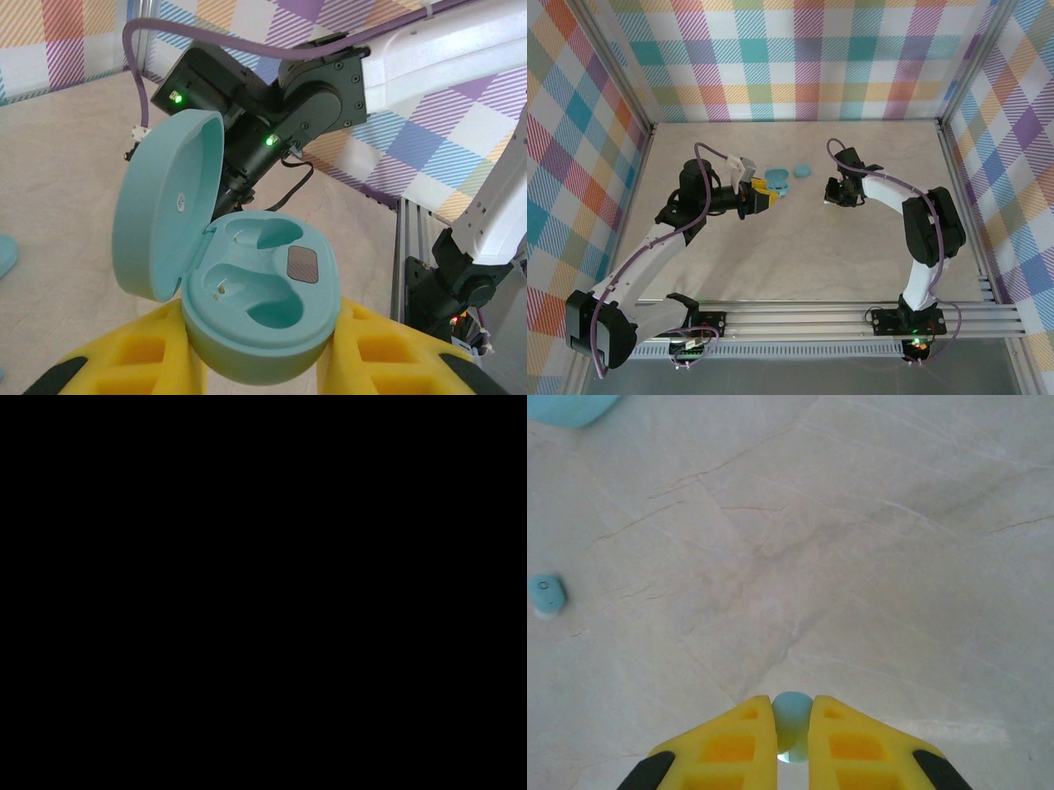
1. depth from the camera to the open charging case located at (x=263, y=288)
8.3 cm
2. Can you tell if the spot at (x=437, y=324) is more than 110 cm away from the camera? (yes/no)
no
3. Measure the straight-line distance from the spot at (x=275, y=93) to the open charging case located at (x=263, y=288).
23.5 cm
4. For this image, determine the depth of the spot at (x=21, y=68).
55.9 cm
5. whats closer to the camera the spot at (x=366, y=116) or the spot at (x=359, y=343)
the spot at (x=359, y=343)
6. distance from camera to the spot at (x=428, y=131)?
67.8 cm
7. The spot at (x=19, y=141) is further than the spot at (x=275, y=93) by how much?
19.9 cm
